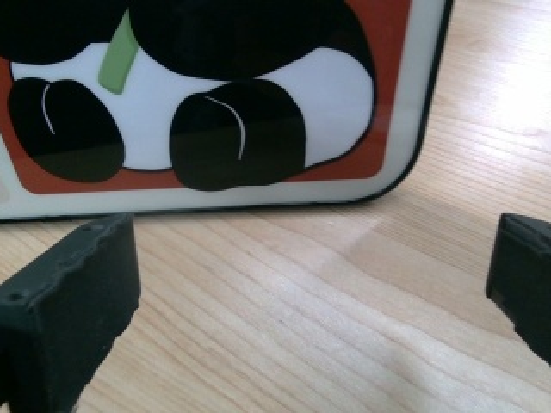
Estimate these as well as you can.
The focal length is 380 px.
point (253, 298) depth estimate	144 millimeters.
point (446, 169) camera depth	174 millimeters.
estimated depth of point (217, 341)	136 millimeters.
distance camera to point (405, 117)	136 millimeters.
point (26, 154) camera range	143 millimeters.
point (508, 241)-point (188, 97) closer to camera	Point (508, 241).
